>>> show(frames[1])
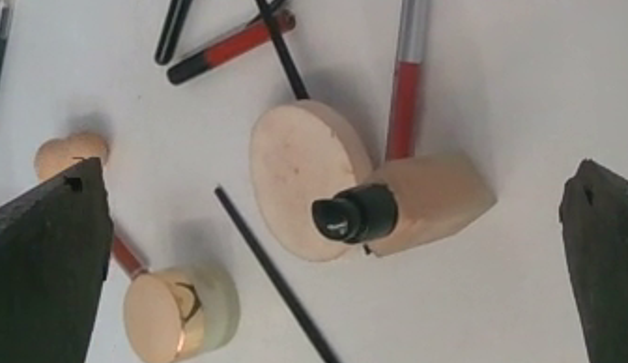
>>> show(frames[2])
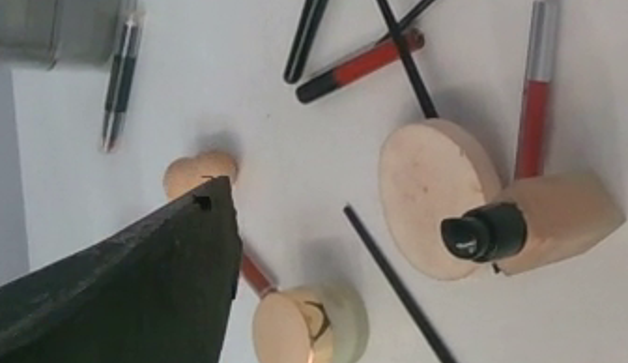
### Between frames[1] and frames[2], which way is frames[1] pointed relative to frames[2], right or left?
Right

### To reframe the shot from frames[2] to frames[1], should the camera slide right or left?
Right

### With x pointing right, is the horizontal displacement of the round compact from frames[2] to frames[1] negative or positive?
Negative

